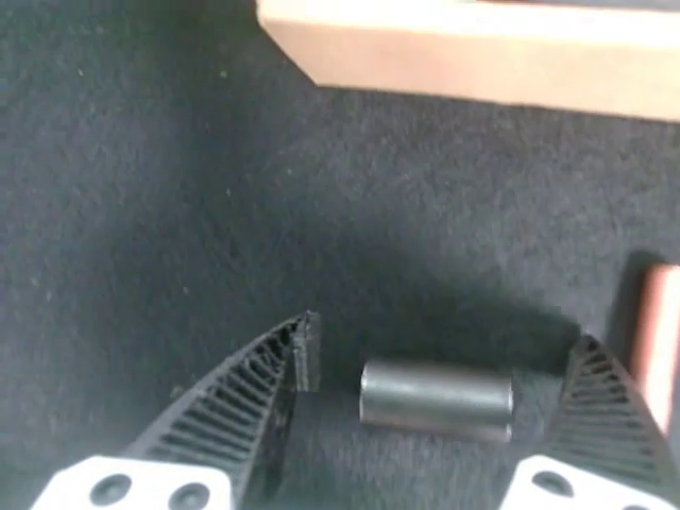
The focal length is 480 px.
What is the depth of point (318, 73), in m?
0.144
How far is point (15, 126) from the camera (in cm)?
18.2
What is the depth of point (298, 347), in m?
0.117
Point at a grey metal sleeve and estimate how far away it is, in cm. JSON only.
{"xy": [432, 397], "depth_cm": 12.9}
